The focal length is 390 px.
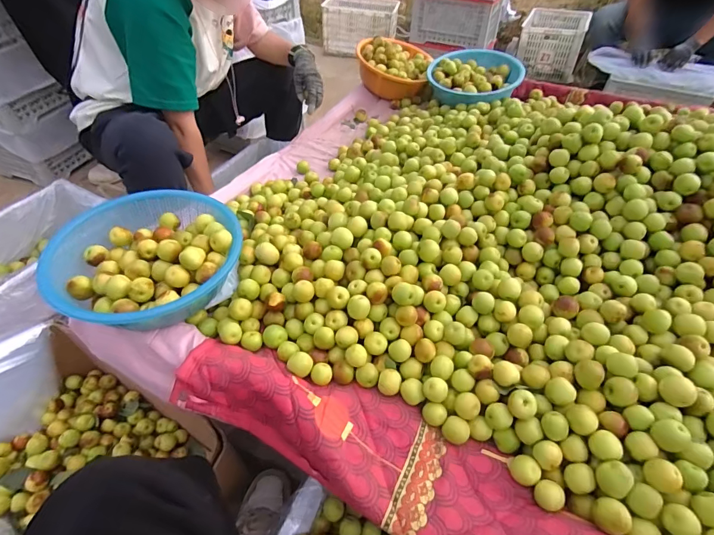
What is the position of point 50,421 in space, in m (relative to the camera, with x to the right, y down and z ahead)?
(-0.643, 0.323, 0.822)

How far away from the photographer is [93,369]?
0.95 meters

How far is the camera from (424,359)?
555 millimetres

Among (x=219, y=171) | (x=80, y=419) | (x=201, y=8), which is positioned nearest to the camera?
(x=80, y=419)

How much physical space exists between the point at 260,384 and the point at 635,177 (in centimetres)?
72.1

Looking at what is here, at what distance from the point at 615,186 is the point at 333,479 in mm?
681

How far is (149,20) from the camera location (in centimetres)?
82.1

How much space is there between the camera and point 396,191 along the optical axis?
29.63 inches

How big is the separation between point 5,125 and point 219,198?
1.07 meters

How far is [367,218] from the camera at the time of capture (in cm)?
70.0

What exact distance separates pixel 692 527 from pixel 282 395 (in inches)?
18.18

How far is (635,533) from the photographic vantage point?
0.41 m

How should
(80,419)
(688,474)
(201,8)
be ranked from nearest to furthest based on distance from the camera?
(688,474), (80,419), (201,8)

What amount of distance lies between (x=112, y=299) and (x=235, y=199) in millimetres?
371

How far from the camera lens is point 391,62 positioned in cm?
121.7

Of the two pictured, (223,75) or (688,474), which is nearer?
(688,474)

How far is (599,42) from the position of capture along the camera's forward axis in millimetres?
2142

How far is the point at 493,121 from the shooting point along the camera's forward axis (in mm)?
1019

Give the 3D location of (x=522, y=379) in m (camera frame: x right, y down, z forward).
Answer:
(0.222, 0.149, 0.523)

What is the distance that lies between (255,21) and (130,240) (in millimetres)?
811

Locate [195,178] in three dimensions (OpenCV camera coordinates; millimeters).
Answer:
(-446, -246, 1083)

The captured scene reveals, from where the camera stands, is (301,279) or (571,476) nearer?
(571,476)

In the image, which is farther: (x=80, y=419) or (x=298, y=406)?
(x=80, y=419)
